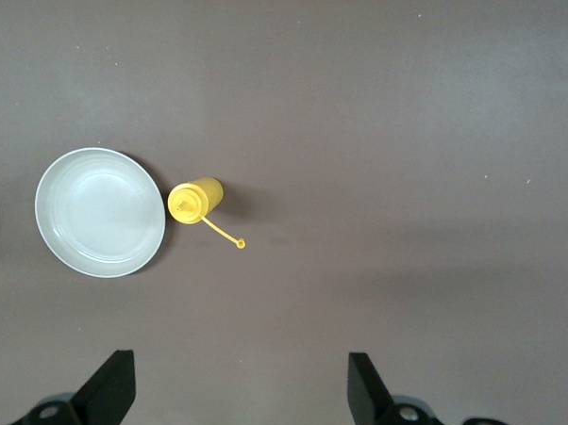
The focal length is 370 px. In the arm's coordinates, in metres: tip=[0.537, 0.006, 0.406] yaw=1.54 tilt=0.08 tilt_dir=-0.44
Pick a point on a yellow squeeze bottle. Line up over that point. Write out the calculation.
Yellow squeeze bottle: pixel (192, 200)
Where the gripper would land: (266, 217)
Error right in the image ≈ -0.080 m
Error up in the image ≈ 0.044 m
Image right, in the arm's axes = (cos(yaw), sin(yaw)) = (cos(1.54), sin(1.54)) = (0.031, 1.000)
Image up, in the arm's axes = (-sin(yaw), cos(yaw)) = (-1.000, 0.031)
Move = error right × image right + error up × image up = -0.080 × (0.031, 1.000) + 0.044 × (-1.000, 0.031) = (-0.046, -0.079) m
Goal = tip + move = (0.537, 0.006) + (-0.046, -0.079) = (0.491, -0.073) m
Distance to move = √((-0.046)² + (-0.079)²) = 0.091 m
Lined up already (within 0.02 m)? 0.091 ≥ 0.02, so no
